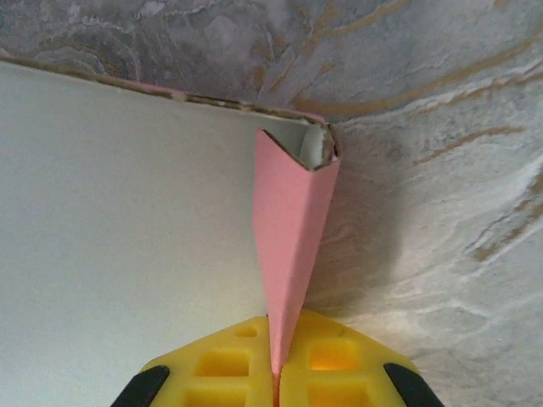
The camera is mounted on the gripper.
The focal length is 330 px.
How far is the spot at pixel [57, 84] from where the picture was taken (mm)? 109 mm
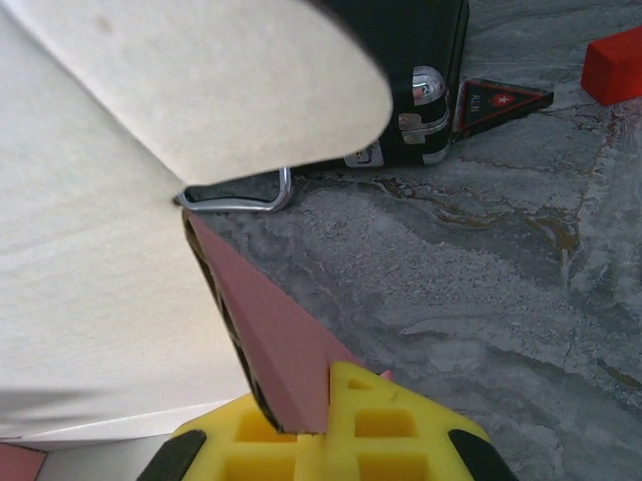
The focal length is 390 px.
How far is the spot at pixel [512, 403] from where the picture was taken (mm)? 157 mm
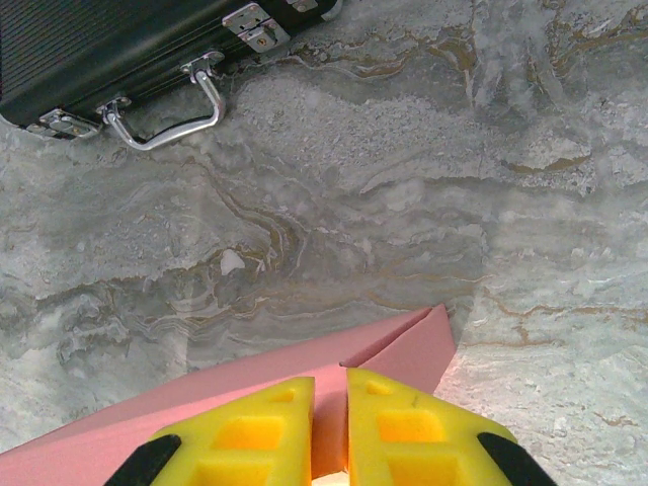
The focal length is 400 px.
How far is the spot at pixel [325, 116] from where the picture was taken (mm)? 258 mm
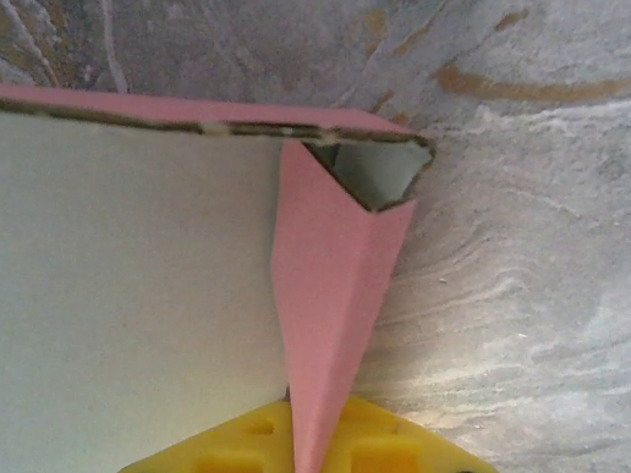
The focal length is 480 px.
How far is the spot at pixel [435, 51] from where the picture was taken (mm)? 61 mm
